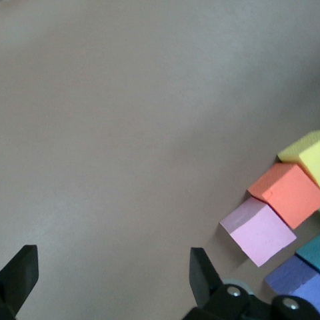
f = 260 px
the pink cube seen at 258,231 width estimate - 0.06m
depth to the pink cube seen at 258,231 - 0.34m
